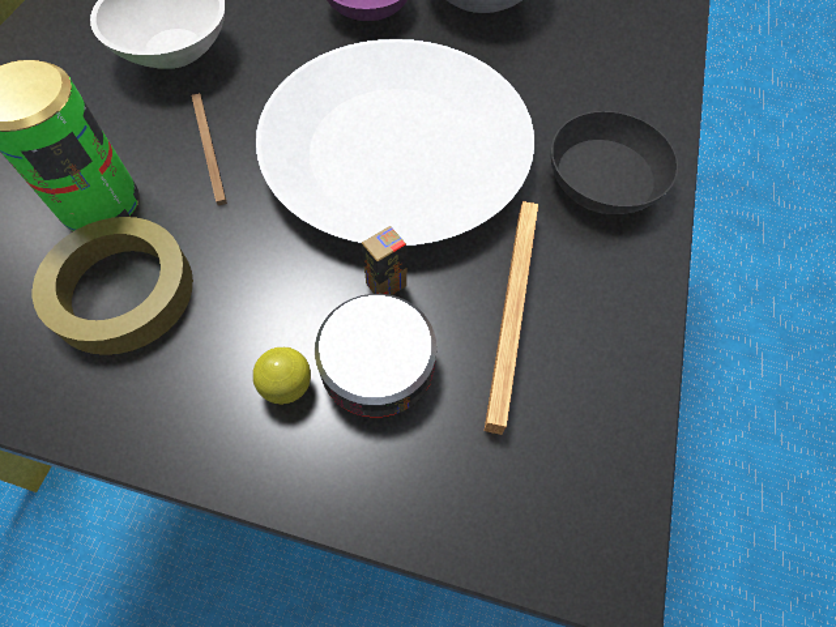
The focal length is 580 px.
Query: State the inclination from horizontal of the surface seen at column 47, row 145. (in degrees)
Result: 90
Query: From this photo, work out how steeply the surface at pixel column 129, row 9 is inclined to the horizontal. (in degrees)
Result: 53
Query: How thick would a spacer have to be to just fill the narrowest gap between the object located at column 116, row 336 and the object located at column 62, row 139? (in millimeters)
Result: 5
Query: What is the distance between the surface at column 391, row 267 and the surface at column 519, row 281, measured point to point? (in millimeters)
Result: 100
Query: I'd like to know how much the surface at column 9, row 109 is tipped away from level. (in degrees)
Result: 0
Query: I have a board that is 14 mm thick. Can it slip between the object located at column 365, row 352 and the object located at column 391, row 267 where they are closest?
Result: no
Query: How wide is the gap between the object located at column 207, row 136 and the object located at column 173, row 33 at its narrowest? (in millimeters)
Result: 29
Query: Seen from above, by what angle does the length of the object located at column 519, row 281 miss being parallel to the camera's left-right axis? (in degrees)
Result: 78
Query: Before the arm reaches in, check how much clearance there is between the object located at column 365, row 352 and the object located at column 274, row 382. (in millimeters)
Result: 5
